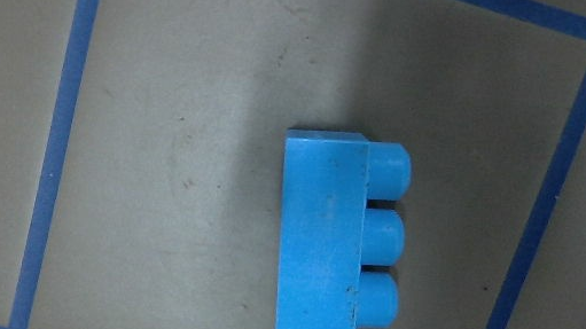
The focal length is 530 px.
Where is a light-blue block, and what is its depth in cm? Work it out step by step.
Position in the image: (333, 236)
Endpoints: (281, 234), (403, 240)
Size in pixels = sqrt((403 - 281)^2 + (240 - 234)^2) = 122 px
Physical size ≈ 5.6 cm
Distance from the camera = focal length * physical size / size in pixels = 530 * 5.6 / 122 = 24.3 cm
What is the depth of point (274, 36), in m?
0.251
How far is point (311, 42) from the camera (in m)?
0.251
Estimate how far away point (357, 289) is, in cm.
23.1
